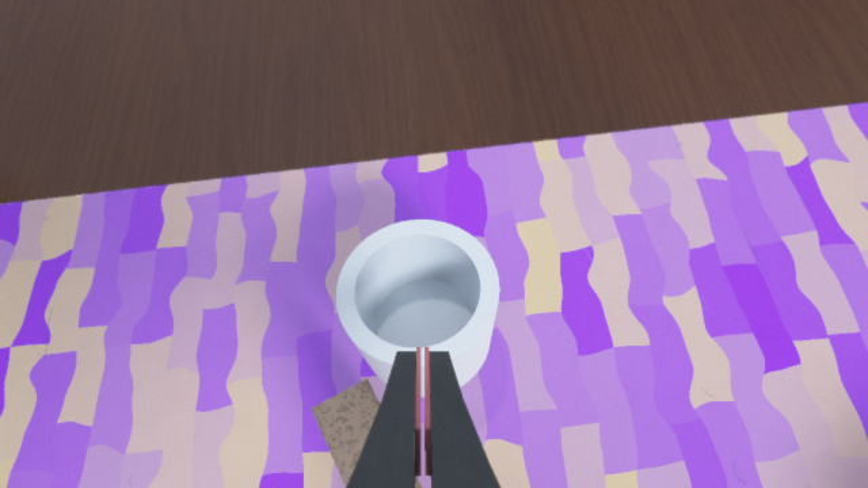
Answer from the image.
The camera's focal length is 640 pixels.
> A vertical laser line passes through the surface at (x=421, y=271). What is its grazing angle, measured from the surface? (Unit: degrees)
approximately 4°
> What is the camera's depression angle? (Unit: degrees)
approximately 59°
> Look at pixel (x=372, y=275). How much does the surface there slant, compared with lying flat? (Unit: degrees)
approximately 86°
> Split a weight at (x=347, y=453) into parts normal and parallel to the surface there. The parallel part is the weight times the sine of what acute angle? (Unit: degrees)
approximately 0°
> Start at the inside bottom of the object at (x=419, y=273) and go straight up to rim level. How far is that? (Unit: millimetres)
approximately 22 mm
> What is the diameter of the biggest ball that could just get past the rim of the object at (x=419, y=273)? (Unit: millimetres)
approximately 31 mm
